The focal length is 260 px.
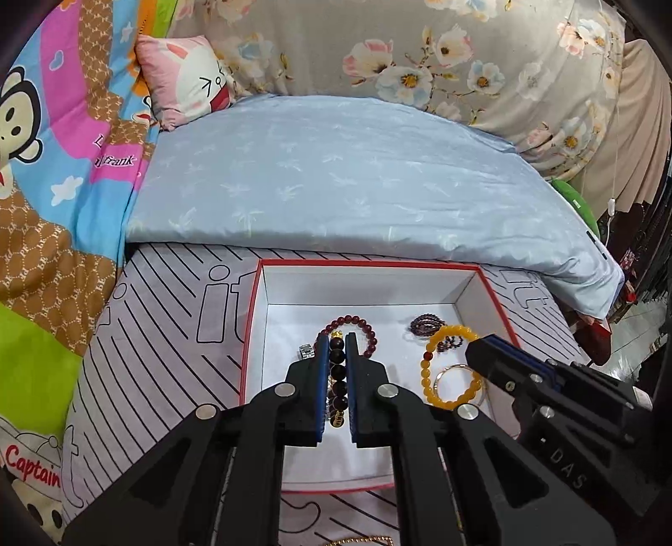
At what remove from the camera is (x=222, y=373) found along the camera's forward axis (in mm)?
204

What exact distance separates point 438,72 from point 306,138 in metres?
0.676

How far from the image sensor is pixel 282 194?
346 mm

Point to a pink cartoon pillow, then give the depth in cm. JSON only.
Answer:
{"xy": [185, 80], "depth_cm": 49.4}

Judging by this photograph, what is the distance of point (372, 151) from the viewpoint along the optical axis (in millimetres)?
511

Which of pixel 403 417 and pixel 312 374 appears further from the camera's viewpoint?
pixel 312 374

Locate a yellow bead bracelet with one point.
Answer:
[425, 371]

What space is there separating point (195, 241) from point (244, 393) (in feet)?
0.745

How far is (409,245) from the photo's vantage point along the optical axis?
315 mm

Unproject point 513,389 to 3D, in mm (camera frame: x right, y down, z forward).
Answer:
(84, 55, 92)

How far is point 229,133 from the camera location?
20.16 inches

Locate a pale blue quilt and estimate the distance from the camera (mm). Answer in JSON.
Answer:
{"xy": [336, 181], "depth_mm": 391}

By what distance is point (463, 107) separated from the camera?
0.816 meters

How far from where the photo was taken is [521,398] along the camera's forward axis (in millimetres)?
80

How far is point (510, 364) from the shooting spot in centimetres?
10.4

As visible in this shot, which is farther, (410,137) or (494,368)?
(410,137)

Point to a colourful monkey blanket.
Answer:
(51, 189)

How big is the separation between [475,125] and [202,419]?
4.025ft

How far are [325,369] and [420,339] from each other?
0.619ft

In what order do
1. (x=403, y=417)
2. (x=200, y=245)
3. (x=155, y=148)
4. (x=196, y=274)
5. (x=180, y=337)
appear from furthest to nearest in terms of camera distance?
(x=155, y=148) > (x=200, y=245) > (x=196, y=274) > (x=180, y=337) > (x=403, y=417)

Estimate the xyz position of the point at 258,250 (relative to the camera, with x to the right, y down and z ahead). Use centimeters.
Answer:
(-9.7, -2.9, 31.3)
